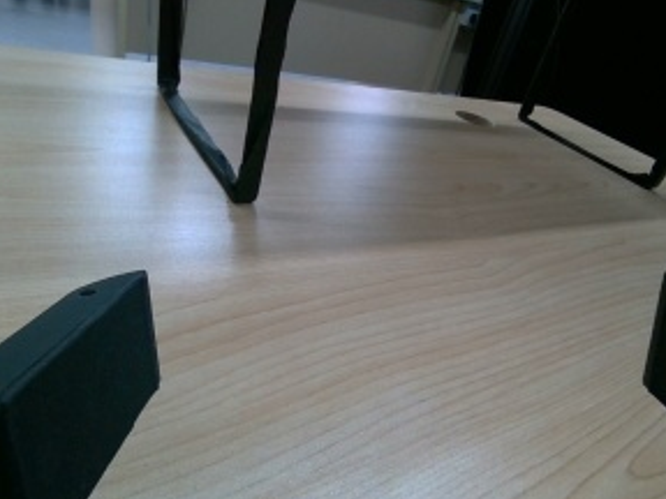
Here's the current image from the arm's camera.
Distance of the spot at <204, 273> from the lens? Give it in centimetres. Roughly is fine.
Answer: Maybe 24 centimetres.
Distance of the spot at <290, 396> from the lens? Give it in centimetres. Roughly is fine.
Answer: Maybe 19 centimetres.
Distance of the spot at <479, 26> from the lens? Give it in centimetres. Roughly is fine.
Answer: Maybe 162 centimetres.
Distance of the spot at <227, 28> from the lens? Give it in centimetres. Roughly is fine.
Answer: Maybe 152 centimetres.
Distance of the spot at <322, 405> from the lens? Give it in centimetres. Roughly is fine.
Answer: Maybe 19 centimetres.
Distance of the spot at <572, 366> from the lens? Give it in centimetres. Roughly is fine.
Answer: Maybe 24 centimetres.
